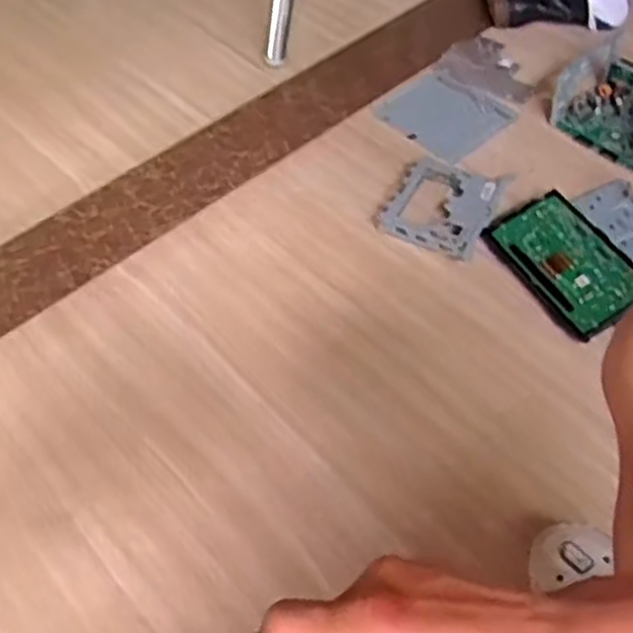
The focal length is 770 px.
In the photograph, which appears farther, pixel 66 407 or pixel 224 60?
pixel 224 60

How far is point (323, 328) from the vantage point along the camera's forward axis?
37.38 inches

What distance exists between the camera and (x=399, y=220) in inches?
40.72

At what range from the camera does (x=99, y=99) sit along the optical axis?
1.27 meters

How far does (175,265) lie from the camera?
40.55 inches

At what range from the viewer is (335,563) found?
0.78 meters

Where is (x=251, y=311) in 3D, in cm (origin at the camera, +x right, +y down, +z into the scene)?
(-8.2, -0.6, 97.2)

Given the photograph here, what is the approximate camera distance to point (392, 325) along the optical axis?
3.135 ft

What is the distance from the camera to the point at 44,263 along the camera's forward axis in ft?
3.44

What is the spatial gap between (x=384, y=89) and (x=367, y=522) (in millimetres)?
721

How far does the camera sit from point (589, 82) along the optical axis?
3.748ft

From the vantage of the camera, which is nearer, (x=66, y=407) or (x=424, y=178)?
(x=66, y=407)

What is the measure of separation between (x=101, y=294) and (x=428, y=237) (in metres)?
0.43

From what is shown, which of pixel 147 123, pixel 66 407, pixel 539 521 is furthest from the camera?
pixel 147 123

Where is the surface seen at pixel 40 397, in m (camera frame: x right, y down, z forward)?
(-0.324, 0.095, 0.918)

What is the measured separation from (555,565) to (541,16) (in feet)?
2.95

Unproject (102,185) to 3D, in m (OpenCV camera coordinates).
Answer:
(-0.314, -0.193, 1.133)

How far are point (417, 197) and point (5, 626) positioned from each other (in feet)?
2.36

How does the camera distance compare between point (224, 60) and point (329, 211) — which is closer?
point (329, 211)

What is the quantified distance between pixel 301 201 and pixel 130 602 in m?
0.58

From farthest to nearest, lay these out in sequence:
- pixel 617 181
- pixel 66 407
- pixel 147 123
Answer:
pixel 147 123 > pixel 617 181 > pixel 66 407

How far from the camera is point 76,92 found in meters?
1.29

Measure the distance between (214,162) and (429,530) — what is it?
63.9cm
